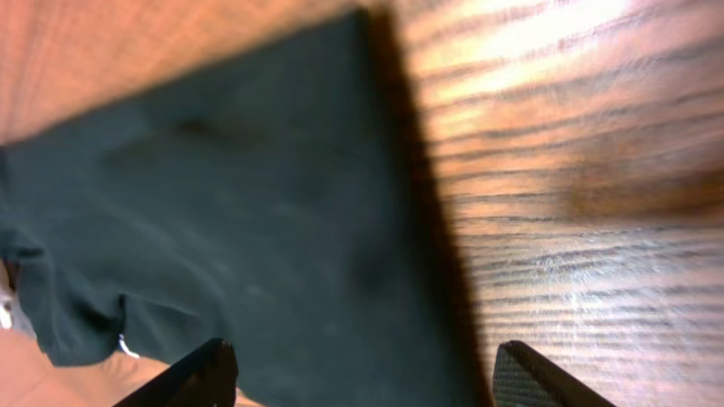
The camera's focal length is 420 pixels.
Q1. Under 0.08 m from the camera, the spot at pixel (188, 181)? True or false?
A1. False.

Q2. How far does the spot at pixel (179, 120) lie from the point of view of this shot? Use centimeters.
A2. Approximately 18.1 cm.

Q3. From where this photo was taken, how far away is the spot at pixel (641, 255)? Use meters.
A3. Approximately 0.103 m.

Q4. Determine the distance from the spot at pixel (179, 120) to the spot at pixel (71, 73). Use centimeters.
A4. Approximately 10.4 cm.

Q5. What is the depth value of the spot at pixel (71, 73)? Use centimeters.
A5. Approximately 23.3 cm.

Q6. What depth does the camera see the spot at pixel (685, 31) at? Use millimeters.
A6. Approximately 82 mm.

